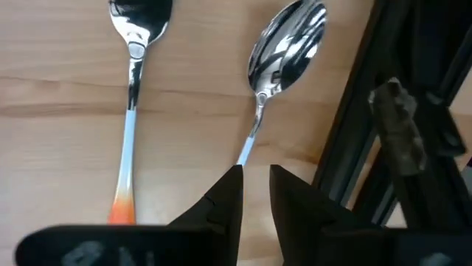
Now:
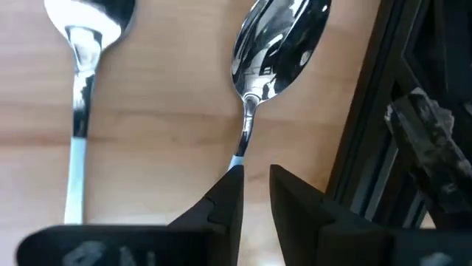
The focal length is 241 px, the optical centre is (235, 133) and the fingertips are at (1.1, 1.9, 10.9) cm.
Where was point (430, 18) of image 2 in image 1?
[409, 22]
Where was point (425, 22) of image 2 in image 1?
[405, 25]
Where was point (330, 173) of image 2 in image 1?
[325, 144]
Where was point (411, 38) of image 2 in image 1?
[394, 38]
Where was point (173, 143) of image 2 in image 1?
[199, 116]
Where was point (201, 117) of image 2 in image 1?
[222, 96]
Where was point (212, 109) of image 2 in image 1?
[231, 90]
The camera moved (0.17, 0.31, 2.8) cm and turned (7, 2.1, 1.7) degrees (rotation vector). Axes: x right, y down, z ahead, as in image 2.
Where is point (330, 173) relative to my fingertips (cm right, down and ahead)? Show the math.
Same point in image 1: (325, 144)
Lens distortion: small
Corrected for the turn = (325, 144) rotated by (-7, -2.1, -1.7) degrees = (317, 171)
Parallax in x = 317 − 330 = -13 px
Pixels from centre = 317 − 235 = 82 px
Depth = (focal length × move right − pixels from centre × move ahead) ÷ parallax = (241 × 0.17 − 82 × 2.8) ÷ (-13) = (40.97 − 229.6) ÷ (-13) = -188.63 ÷ (-13) = 14.5 cm
Right of the camera = (x − centre x) × depth ÷ focal length = (330 − 235) × 14.5 ÷ 241 = 5.7 cm
Down from the camera = (y − centre y) × depth ÷ focal length = (173 − 133) × 14.5 ÷ 241 = 2.4 cm
Offset = (right, down, depth) − fingertips = (5.7, 2.4, 14.5) − (1.1, 1.9, 10.9) = (4.6, 0.5, 3.6) cm
Between the fingers? no
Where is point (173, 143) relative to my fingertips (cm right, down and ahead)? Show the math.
Same point in image 1: (199, 116)
Lens distortion: small
Corrected for the turn = (199, 116) rotated by (-7, -2.1, -1.7) degrees = (190, 147)
Parallax in x = 190 − 173 = 17 px
Pixels from centre = 190 − 235 = -45 px
Depth = (focal length × move right − pixels from centre × move ahead) ÷ parallax = (241 × 0.17 − (-45) × 2.8) ÷ 17 = (40.97 − (-126)) ÷ 17 = 166.97 ÷ 17 = 9.8 cm
Right of the camera = (x − centre x) × depth ÷ focal length = (173 − 235) × 9.8 ÷ 241 = -2.5 cm
Down from the camera = (y − centre y) × depth ÷ focal length = (143 − 133) × 9.8 ÷ 241 = 0.4 cm
Offset = (right, down, depth) − fingertips = (-2.5, 0.4, 9.8) − (1.1, 1.9, 10.9) = (-3.6, -1.5, -1.1) cm
Between the fingers? maybe
